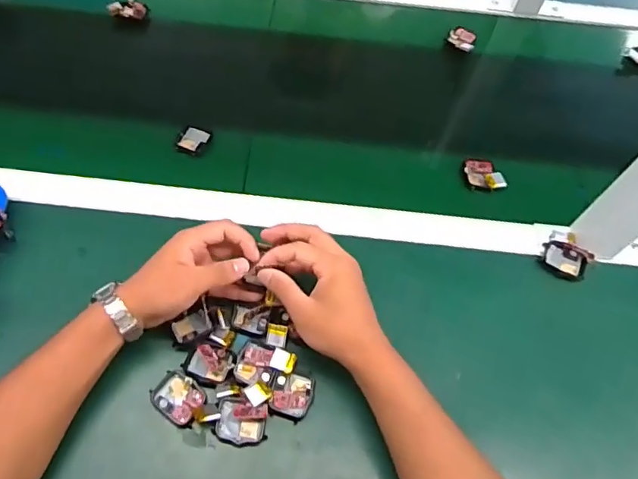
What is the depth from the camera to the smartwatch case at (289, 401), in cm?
47.7
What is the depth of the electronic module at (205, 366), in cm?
48.0
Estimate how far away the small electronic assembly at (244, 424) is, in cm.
44.9
